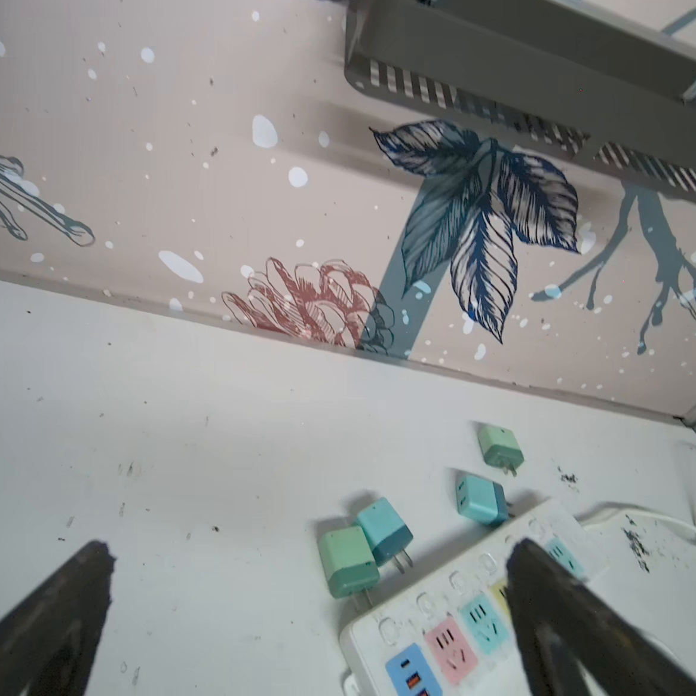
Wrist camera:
Best lateral move for the gripper to line up with the blue socket block @ (387, 533): right.
Given the location of the white power strip @ (431, 642), the move that brings the blue socket block @ (387, 533) there in camera terms is 23 millimeters right, 53 millimeters down and 60 millimeters back.
